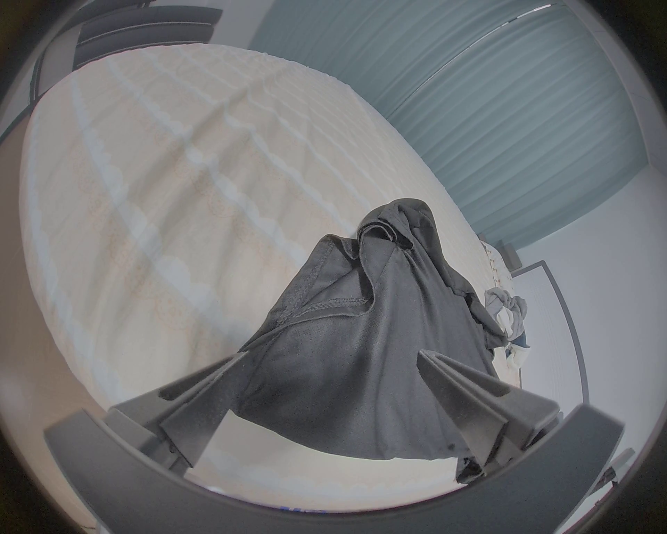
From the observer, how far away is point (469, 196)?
1259 millimetres

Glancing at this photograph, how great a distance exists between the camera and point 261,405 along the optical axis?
0.275ft

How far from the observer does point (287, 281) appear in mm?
135

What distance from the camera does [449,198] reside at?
0.929 meters

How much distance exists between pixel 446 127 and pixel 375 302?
1.599 metres

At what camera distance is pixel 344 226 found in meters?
0.201

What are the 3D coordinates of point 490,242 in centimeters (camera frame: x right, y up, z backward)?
(153.6, 23.5, -141.0)

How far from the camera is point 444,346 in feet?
0.709

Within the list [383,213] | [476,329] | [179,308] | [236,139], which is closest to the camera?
[179,308]

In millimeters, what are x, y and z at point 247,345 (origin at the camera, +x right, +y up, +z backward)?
(-51, -47, -97)

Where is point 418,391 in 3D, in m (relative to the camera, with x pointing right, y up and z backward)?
(0.089, -0.130, -0.152)

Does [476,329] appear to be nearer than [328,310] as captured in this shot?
No

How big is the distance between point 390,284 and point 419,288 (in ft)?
0.240

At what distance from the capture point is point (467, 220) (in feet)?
4.586

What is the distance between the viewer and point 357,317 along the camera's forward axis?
0.151 m

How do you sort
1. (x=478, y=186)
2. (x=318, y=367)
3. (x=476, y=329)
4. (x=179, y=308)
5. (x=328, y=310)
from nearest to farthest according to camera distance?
(x=179, y=308) → (x=318, y=367) → (x=328, y=310) → (x=476, y=329) → (x=478, y=186)

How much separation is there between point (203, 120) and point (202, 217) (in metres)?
0.125

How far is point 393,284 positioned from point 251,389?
16.8cm

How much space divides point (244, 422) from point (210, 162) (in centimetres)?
19.9

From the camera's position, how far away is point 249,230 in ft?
0.428

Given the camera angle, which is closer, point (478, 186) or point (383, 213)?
point (383, 213)

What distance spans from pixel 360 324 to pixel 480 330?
392mm

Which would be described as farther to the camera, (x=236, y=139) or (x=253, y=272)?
(x=236, y=139)
